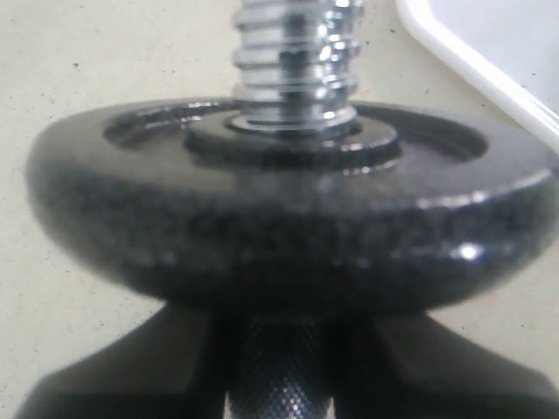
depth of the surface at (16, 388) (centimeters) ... 20.4
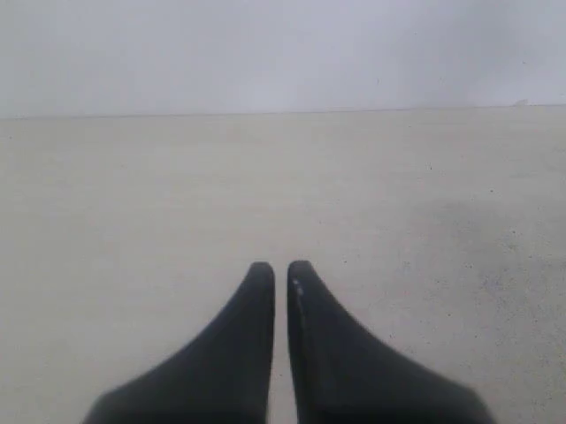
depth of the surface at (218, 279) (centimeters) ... 35.8
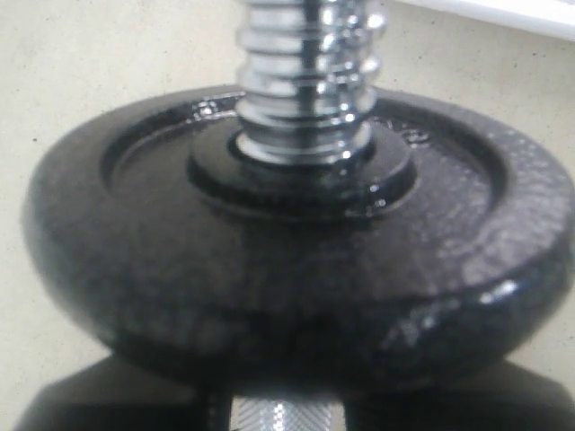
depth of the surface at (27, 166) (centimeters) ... 27.1
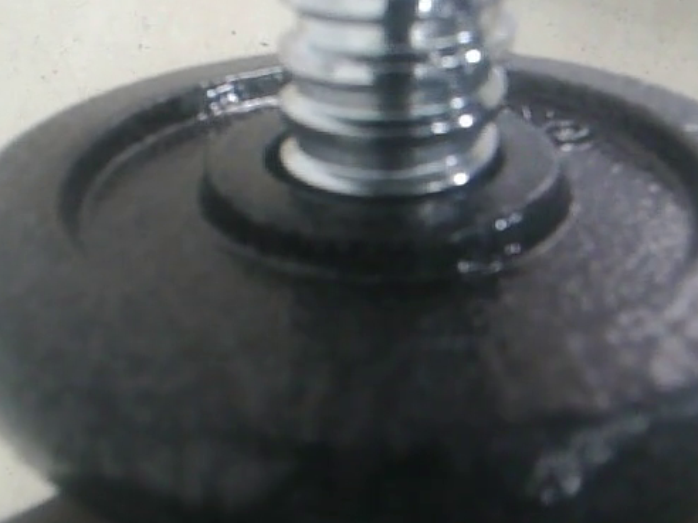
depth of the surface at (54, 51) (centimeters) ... 25.8
